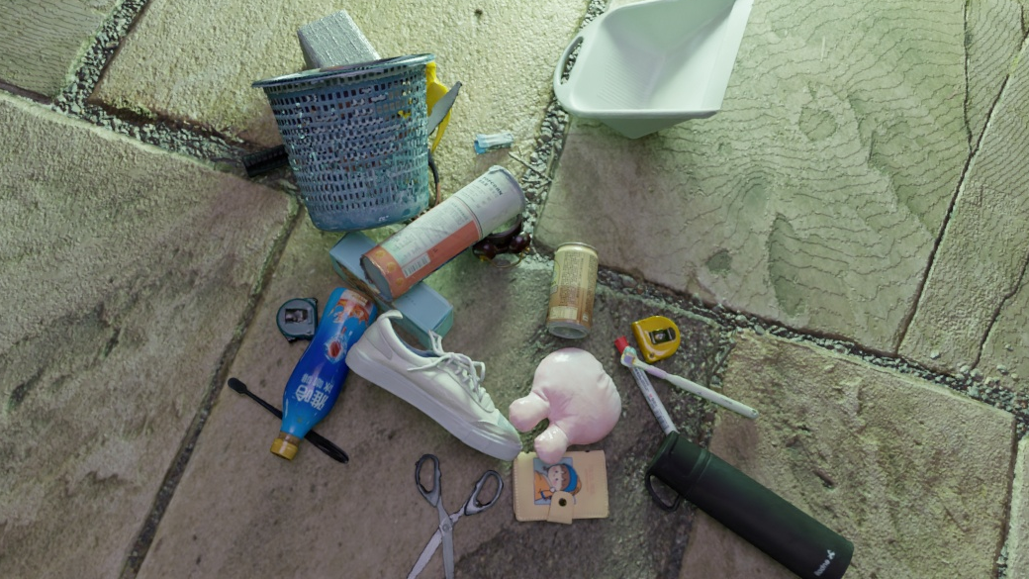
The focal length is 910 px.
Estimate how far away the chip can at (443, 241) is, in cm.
113.0
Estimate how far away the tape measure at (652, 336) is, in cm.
118.4
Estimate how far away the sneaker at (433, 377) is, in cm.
108.7
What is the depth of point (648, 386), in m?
1.16
